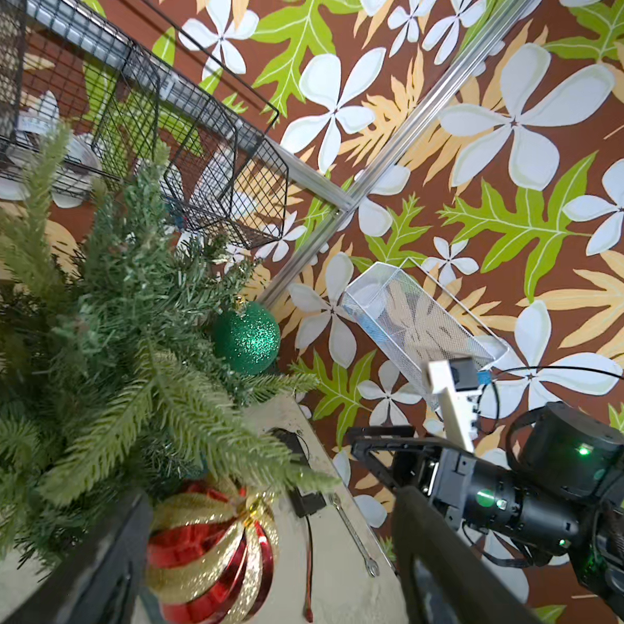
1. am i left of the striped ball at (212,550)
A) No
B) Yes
A
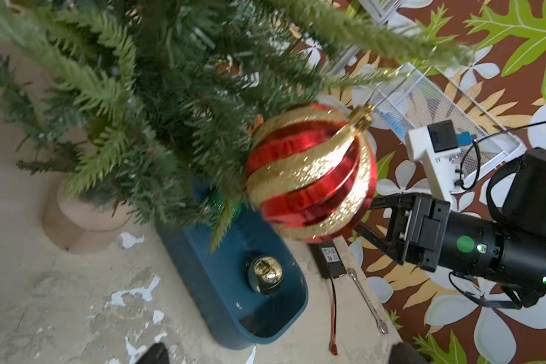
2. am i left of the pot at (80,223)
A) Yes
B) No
B
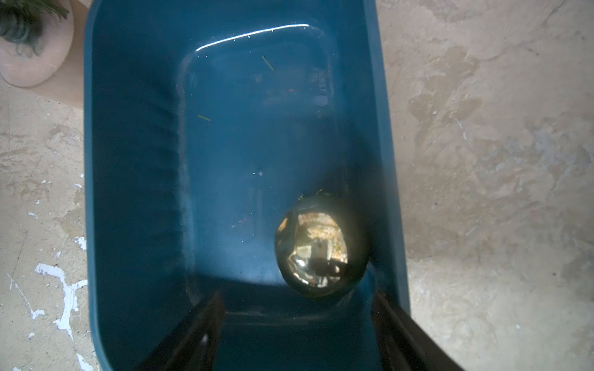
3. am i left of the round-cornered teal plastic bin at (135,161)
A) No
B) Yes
A
